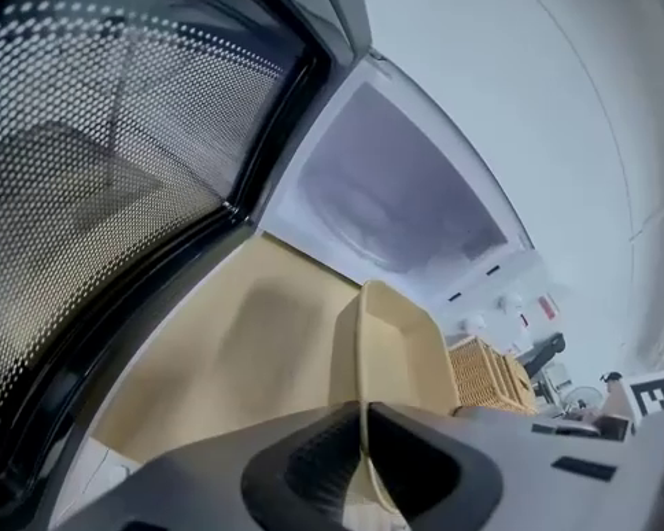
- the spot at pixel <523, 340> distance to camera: 44.7 inches.
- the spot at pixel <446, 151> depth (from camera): 8.1 inches.
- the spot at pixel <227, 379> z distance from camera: 6.2 inches.
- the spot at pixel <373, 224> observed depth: 11.5 inches.
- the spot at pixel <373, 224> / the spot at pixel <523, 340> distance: 69.6 inches.
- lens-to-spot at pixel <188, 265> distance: 6.1 inches.
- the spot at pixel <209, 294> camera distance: 8.0 inches.
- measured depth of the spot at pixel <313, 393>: 7.5 inches.
